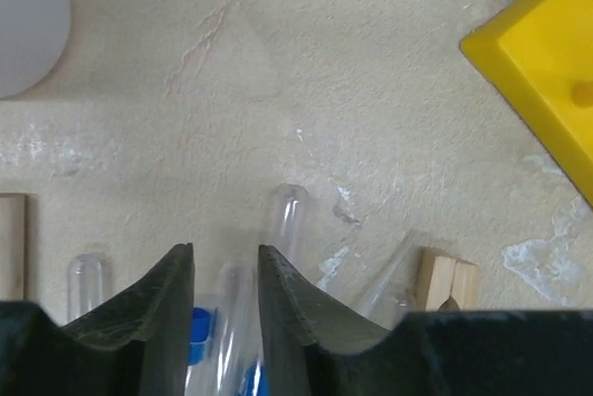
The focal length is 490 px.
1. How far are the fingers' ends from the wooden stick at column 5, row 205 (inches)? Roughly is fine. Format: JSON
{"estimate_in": 3}
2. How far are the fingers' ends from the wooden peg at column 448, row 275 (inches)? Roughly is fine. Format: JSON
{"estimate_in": 3}
